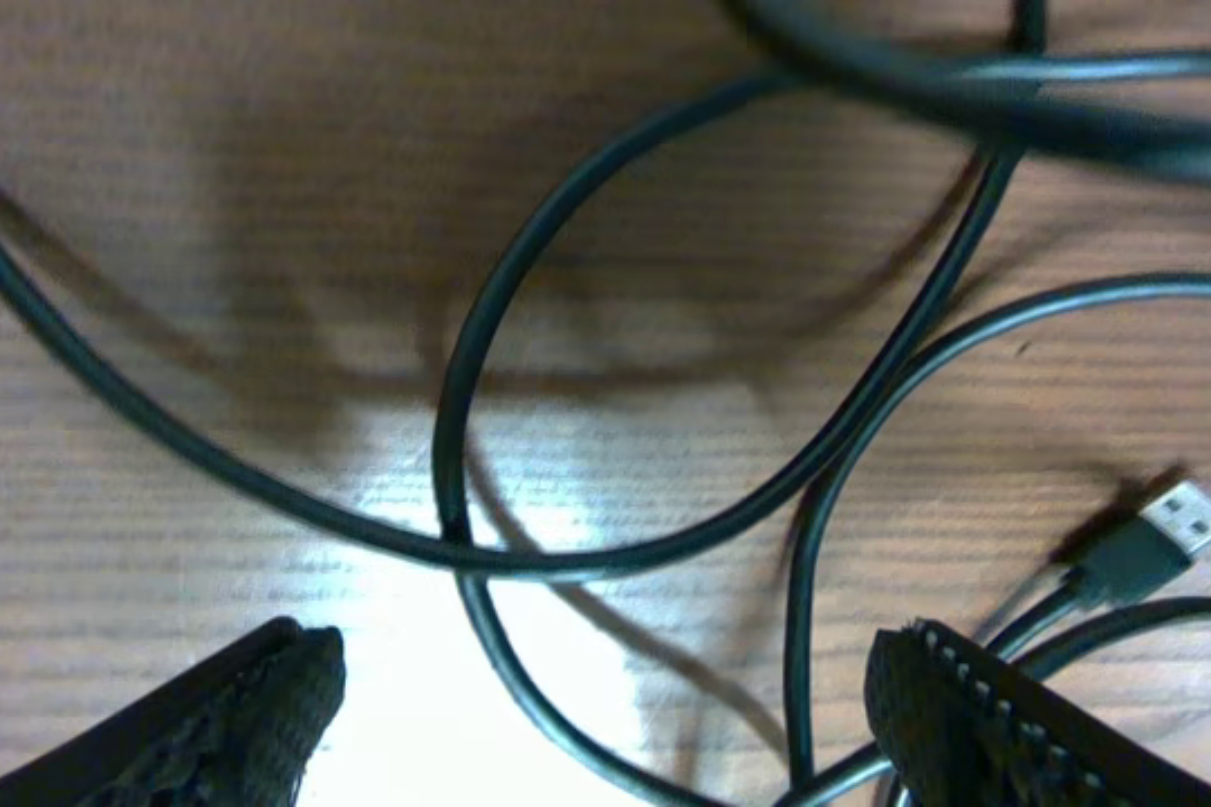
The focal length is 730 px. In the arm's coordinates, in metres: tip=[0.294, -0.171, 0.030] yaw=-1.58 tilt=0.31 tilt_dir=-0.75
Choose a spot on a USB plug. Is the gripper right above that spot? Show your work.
USB plug: pixel (1182, 521)
Where the gripper would land: (558, 541)
Gap right in the picture ~ 0.139 m
Gap up in the picture ~ -0.005 m (measured in the arm's xy plane; from this camera angle, the point appears above the landing spot)
Picture right, in the arm's axes = (cos(yaw), sin(yaw)) = (cos(-1.58), sin(-1.58)) = (-0.009, -1.000)
Picture up, in the arm's axes = (-sin(yaw), cos(yaw)) = (1.000, -0.009)
Move = gap right * picture right + gap up * picture up = 0.139 * (-0.009, -1.000) + (-0.005) * (1.000, -0.009) = (-0.006, -0.139) m
New position = tip + move = (0.294, -0.171) + (-0.006, -0.139) = (0.288, -0.310) m
Length of the move = sqrt((-0.006)**2 + (-0.139)**2) = 0.139 m
Lined up (within 0.02 m)? 0.139 >= 0.02, so no
